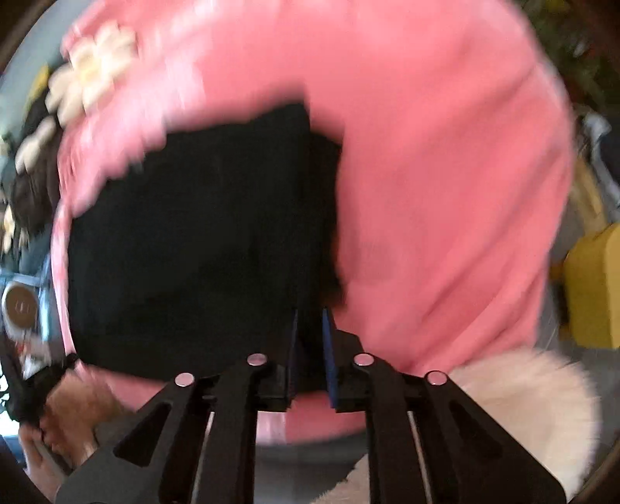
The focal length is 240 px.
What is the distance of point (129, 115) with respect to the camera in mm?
287

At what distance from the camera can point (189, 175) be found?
19.2 cm

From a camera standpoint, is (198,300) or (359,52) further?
(359,52)

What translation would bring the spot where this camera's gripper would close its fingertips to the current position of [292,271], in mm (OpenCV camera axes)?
(-13, -23, 36)

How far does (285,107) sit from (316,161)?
6.6cm

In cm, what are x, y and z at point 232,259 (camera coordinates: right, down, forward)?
(-5.8, 0.5, 17.4)

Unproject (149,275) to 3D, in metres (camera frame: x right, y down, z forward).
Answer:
(-0.145, 0.021, 0.182)

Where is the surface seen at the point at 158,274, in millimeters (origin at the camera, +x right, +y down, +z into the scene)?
(-134, 19, 181)

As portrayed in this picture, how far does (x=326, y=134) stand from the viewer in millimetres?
187

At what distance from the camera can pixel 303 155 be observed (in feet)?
0.582

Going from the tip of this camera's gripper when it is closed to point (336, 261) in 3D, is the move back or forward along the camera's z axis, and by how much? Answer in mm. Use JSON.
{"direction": "forward", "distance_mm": 43}

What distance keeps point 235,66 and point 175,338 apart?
32.6 cm

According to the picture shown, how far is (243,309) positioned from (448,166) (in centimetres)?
19.8

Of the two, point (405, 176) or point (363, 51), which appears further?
point (363, 51)

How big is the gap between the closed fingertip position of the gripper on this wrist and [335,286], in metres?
0.044

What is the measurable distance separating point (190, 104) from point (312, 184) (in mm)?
208

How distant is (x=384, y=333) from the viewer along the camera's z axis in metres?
0.151

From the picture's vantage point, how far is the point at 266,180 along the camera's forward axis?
0.579 ft

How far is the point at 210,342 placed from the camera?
0.169 meters

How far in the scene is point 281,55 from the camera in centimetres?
22.8

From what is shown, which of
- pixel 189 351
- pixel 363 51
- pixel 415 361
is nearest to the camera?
pixel 415 361

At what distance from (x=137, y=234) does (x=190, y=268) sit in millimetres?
78

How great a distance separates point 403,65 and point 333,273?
0.793 feet

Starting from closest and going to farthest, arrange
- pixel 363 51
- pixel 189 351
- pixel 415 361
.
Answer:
pixel 415 361 < pixel 189 351 < pixel 363 51

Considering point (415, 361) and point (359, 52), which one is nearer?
point (415, 361)

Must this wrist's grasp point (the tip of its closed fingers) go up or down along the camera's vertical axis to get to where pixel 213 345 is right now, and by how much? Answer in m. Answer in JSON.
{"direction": "down", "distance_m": 0.037}

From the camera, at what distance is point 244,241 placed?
0.173 m
